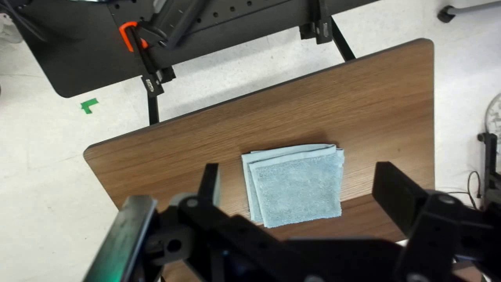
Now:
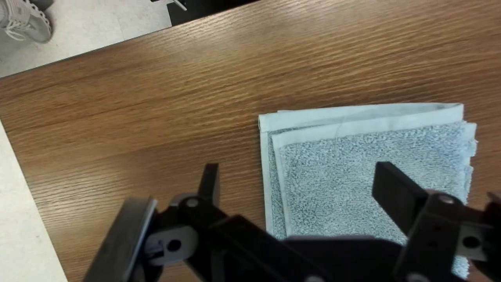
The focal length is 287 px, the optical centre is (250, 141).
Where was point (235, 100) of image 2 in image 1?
[228, 147]
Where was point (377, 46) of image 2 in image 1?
[297, 117]
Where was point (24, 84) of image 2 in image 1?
[104, 150]
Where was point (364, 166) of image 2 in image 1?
[294, 173]
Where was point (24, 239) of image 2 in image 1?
[34, 212]
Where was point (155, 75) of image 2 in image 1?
[183, 138]
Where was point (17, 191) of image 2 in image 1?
[18, 175]
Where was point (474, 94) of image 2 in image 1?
[344, 135]
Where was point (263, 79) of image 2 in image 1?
[241, 136]
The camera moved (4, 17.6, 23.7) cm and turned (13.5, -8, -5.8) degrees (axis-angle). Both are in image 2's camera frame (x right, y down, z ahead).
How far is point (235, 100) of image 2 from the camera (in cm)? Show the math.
Same point in image 1: (228, 147)
Lens distortion: small
With the camera's turn undone = (228, 147) rotated by (-13.5, 8, 5.8) degrees = (264, 216)
Parallax in y = 216 - 100 = 116 px
Pixels from centre = 216 - 141 = 75 px
Depth = (focal length · move down - pixels from centre · move ahead) / parallax = (287 · 17.6 - 75 · 23.7) / 116 = (5051.2 - 1777.5) / 116 = 3273.7 / 116 = 28.2 cm
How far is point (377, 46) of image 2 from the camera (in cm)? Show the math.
Same point in image 1: (297, 117)
Lens distortion: small
With the camera's turn undone = (297, 117) rotated by (-13.5, 8, 5.8) degrees = (339, 193)
Parallax in y = 193 - 46 = 147 px
Pixels from centre = 193 - 141 = 52 px
Depth = (focal length · move down - pixels from centre · move ahead) / parallax = (287 · 17.6 - 52 · 23.7) / 147 = (5051.2 - 1232.4) / 147 = 3818.8 / 147 = 26.0 cm
